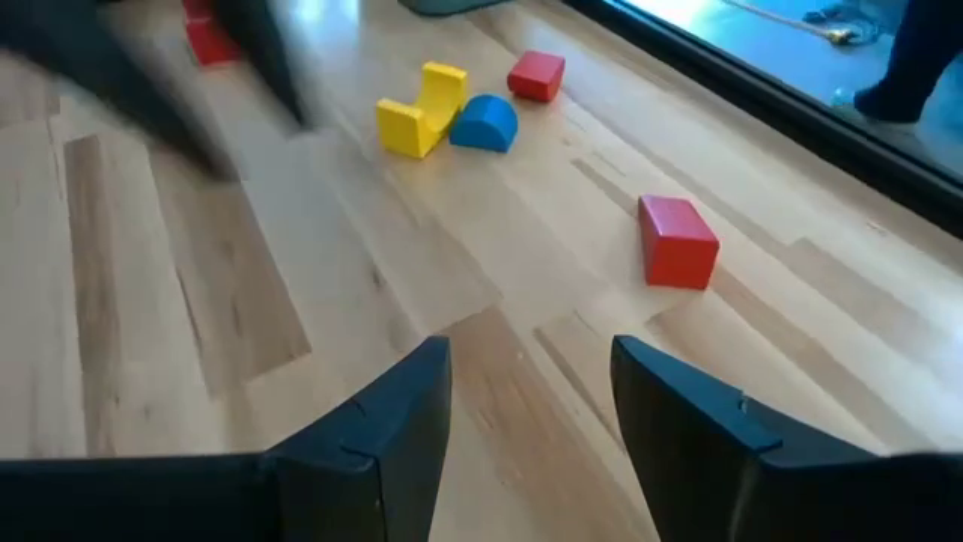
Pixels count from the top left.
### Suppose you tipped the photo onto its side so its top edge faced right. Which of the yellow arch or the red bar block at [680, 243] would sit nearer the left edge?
the red bar block

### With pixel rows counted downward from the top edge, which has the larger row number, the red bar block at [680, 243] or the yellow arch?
the red bar block

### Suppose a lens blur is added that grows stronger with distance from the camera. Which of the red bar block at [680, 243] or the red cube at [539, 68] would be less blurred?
the red bar block

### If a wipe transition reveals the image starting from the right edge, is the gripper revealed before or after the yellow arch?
before

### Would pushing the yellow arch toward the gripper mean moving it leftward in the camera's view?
no

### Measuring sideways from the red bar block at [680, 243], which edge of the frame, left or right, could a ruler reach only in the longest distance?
left

